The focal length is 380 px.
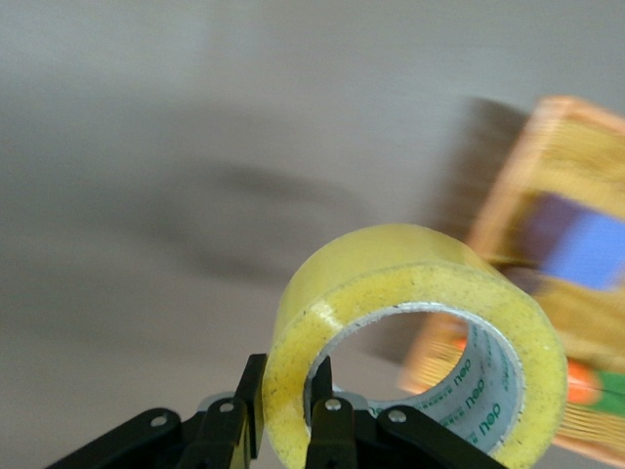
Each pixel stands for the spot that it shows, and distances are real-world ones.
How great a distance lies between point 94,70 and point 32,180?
0.123 m

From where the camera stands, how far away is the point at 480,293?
11.5cm

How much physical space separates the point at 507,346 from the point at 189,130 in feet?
1.040

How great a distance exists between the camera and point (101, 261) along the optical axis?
384 mm

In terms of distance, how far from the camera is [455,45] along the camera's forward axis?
0.324 meters

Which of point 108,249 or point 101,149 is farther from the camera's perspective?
point 108,249

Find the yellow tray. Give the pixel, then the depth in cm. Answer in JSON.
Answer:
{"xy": [575, 137], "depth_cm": 29.7}

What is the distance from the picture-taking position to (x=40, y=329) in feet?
1.330

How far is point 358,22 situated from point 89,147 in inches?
10.63

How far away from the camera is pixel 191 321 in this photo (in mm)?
403

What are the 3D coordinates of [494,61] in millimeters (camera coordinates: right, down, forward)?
(157, -152, 326)

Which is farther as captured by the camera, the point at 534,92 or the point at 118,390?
the point at 118,390

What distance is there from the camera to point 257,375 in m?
0.141

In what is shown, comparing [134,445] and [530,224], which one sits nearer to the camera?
[134,445]

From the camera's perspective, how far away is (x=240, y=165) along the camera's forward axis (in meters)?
0.357

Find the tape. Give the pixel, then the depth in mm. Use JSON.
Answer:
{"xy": [410, 283], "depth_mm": 114}

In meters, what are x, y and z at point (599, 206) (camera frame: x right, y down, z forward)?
(0.273, -0.028, 0.359)

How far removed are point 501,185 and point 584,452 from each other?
10.92 inches

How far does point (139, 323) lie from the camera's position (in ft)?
1.325
